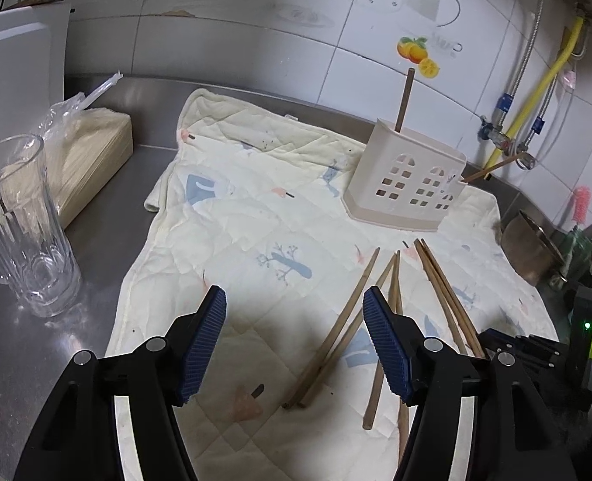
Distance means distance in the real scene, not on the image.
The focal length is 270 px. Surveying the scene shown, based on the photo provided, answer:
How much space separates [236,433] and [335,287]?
7.03 inches

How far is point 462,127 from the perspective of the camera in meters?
0.461

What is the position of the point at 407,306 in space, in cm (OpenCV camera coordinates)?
(12.9, 7.9, 28.8)

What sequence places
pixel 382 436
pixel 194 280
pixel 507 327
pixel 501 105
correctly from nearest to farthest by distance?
pixel 382 436 → pixel 194 280 → pixel 507 327 → pixel 501 105

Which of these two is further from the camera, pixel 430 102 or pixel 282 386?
pixel 430 102

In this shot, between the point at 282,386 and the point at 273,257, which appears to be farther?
the point at 273,257

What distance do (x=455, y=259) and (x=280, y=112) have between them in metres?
0.376

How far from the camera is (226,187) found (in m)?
0.342

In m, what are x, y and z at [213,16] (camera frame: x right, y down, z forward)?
(-0.126, -0.339, 0.290)

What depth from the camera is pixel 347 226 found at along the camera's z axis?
1.219 ft

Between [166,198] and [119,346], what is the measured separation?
16.7 centimetres

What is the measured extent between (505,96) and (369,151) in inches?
15.31

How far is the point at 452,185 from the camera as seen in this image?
1.221 feet

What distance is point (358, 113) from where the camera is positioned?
434 mm

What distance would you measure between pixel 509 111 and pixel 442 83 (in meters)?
0.223

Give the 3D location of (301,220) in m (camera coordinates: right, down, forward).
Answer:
(0.007, -0.026, 0.348)

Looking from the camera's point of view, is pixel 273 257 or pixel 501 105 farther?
pixel 501 105

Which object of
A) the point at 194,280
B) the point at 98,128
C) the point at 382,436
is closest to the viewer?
the point at 382,436

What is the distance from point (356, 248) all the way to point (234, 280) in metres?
0.165

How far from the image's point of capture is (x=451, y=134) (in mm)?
471

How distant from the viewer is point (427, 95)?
41.1 centimetres

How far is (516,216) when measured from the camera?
45.8 cm

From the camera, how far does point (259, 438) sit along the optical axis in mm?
150
